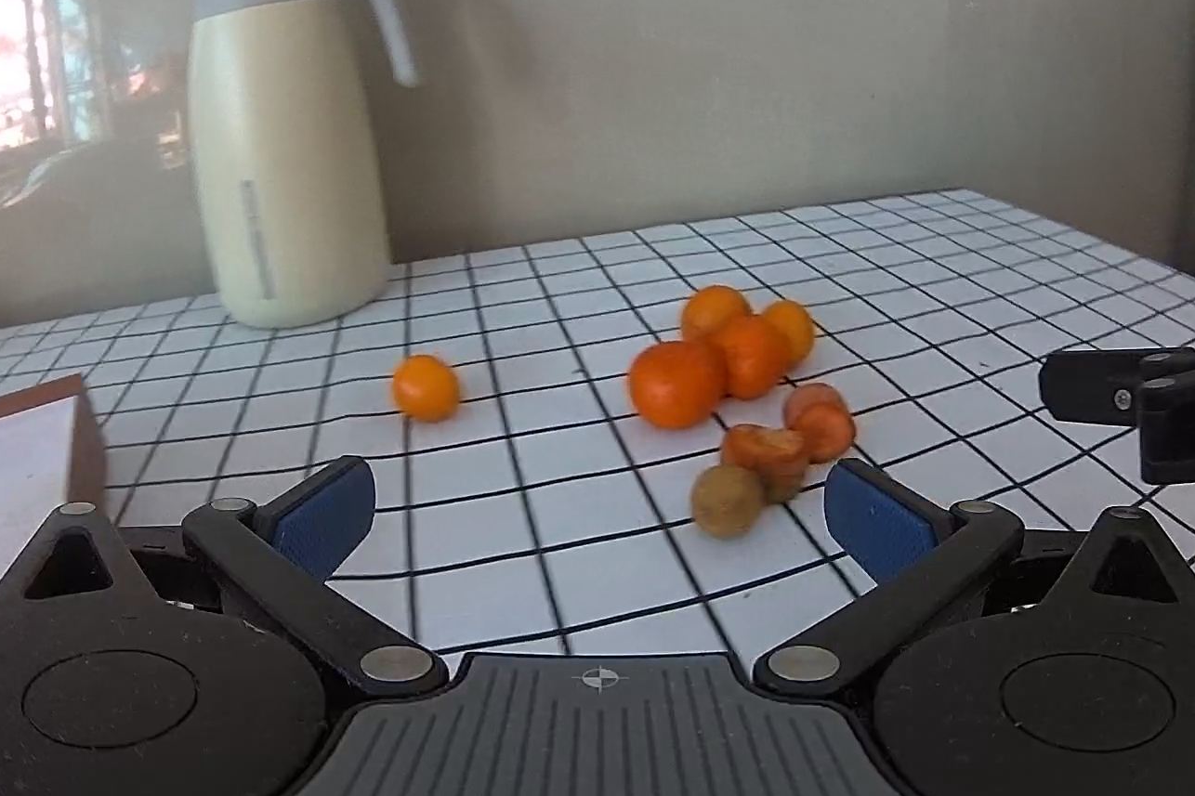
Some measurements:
[request] Rotating the image by a half turn, which half holds the cream thermos jug, right or left?
[reply] Right.
[request] Which one, the cream thermos jug or the small brown round fruit at [728, 499], is not the rightmost of the two?
[reply] The cream thermos jug.
[request] If your eyes travel up the frame, which of the cream thermos jug or the orange at [676, 382] is the final one they meet?
[reply] The cream thermos jug.
[request] If an editor dragged the two together until they overlapped, respecting occlusion by depth, which of the cream thermos jug or the small brown round fruit at [728, 499] would get covered?
[reply] The cream thermos jug.
